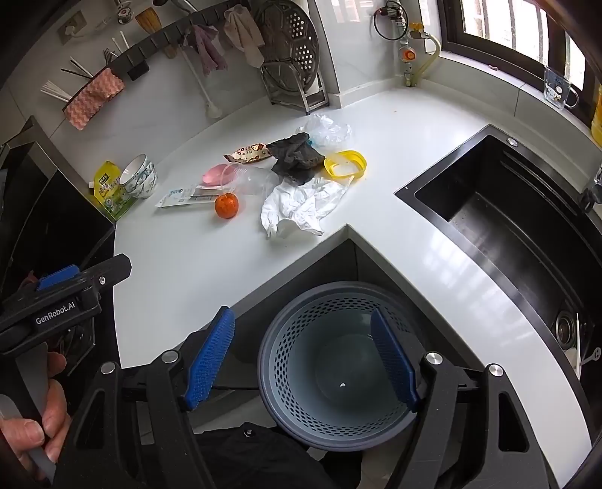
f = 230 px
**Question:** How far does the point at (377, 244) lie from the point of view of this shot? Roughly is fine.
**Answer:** Roughly 31 cm from the viewpoint.

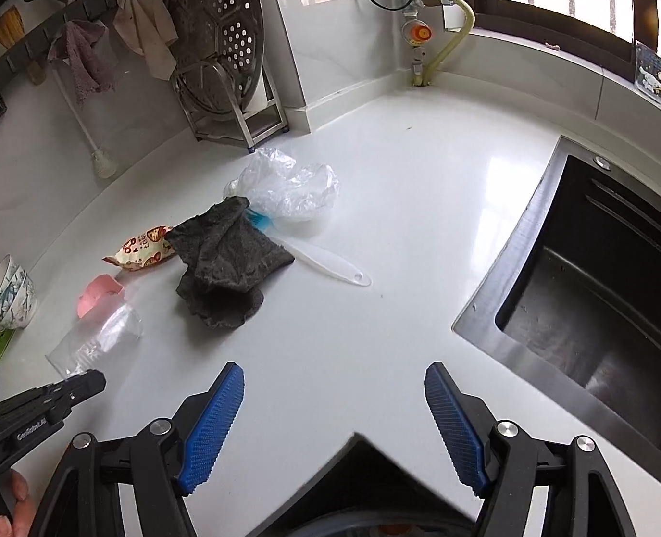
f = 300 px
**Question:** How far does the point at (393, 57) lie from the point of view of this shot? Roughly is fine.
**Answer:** Roughly 48 cm from the viewpoint.

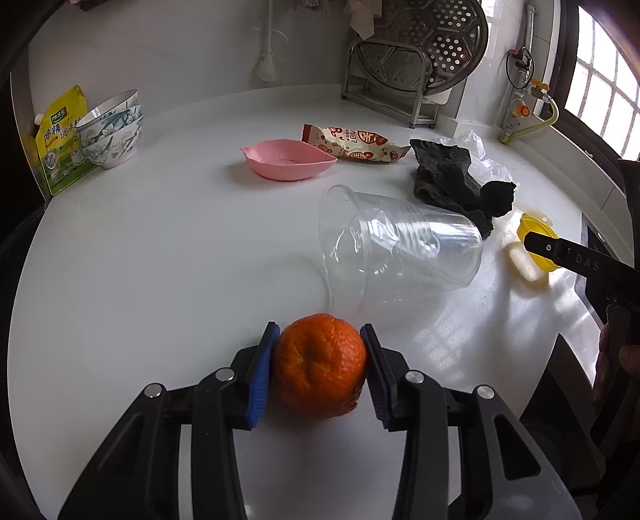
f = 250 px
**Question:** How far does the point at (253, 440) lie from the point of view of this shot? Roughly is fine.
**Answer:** Roughly 9 cm from the viewpoint.

